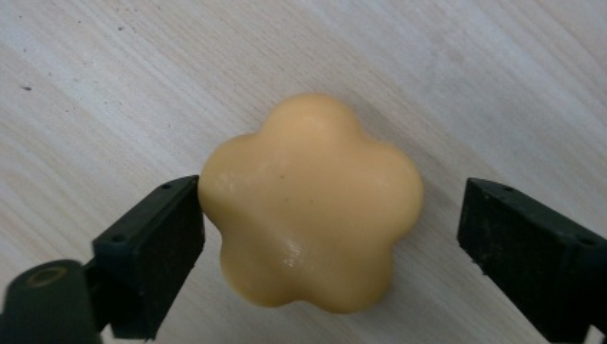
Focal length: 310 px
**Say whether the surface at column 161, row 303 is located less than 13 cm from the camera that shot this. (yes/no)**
Yes.

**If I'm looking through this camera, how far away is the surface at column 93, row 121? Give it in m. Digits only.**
0.119

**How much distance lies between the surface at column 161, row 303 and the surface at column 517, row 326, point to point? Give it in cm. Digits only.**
12.6

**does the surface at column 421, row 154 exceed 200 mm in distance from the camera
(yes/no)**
No.

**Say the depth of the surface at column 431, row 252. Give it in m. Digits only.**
0.115

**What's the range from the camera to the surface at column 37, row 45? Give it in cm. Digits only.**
11.7

